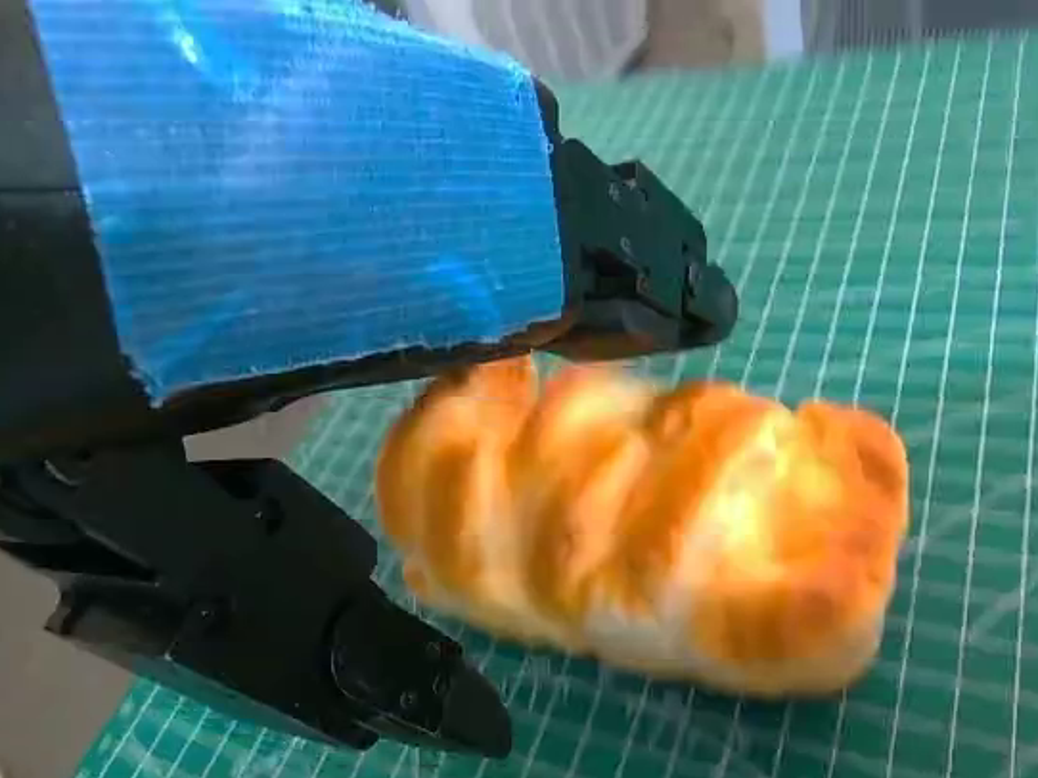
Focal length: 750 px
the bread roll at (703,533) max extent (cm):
10.3
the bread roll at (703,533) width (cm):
5.3
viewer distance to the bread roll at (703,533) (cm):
12.7
